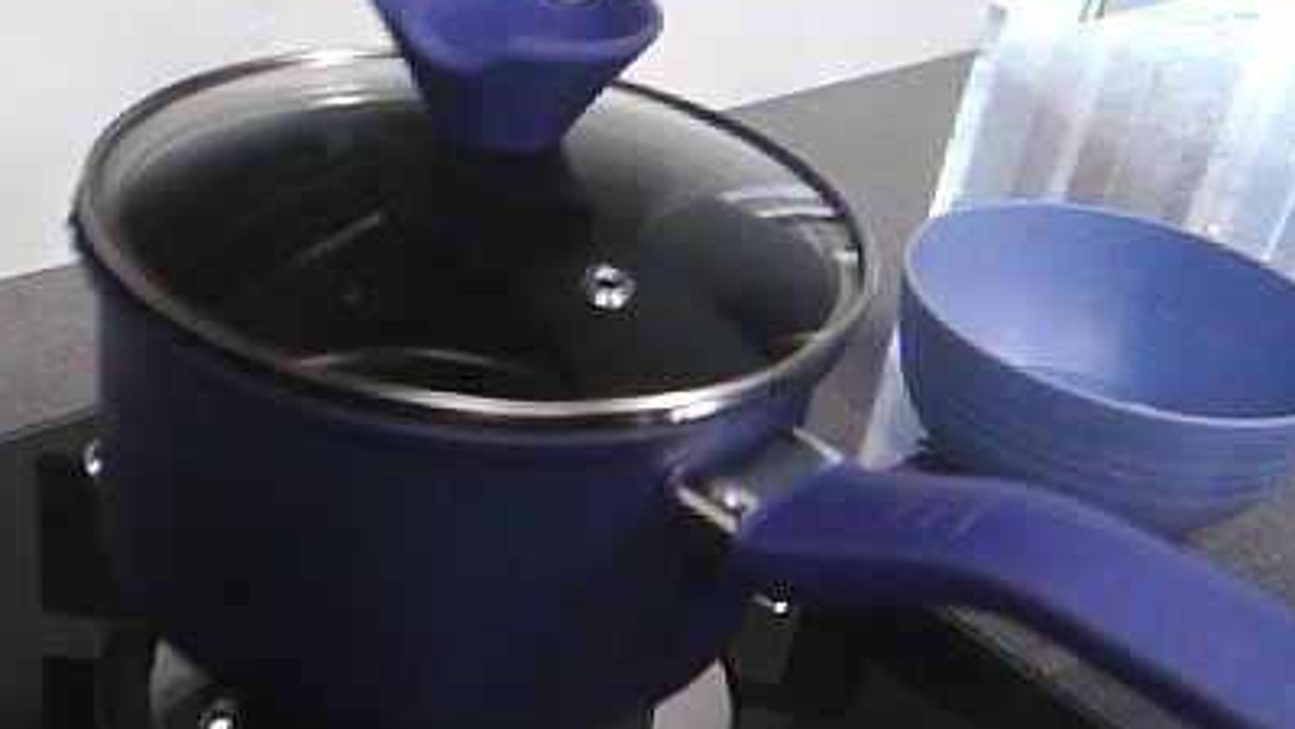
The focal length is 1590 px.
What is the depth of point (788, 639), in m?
0.437
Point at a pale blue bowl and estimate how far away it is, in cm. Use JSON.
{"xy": [1112, 361], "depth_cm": 58.6}
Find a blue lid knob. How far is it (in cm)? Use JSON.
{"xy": [509, 56], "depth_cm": 30.0}
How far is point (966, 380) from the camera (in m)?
0.502
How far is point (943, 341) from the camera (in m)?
0.506
